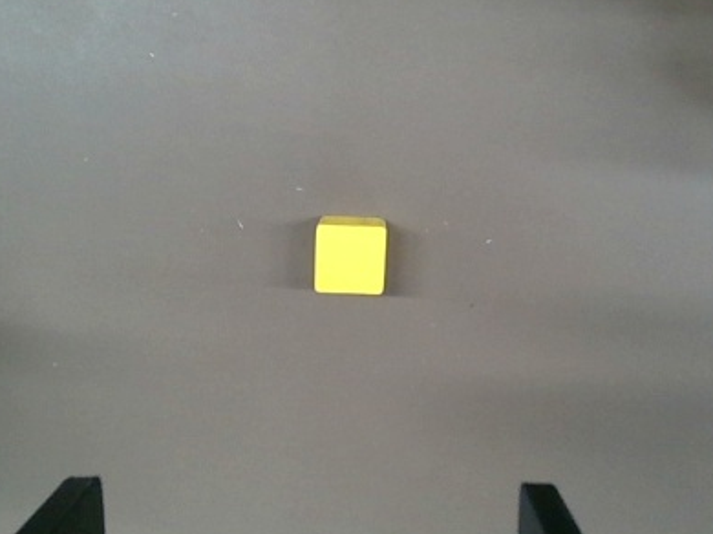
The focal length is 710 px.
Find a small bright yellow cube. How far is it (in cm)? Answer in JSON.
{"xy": [350, 244], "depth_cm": 49.8}
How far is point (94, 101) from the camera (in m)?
0.537
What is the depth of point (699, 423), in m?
0.571
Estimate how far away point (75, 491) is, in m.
0.139
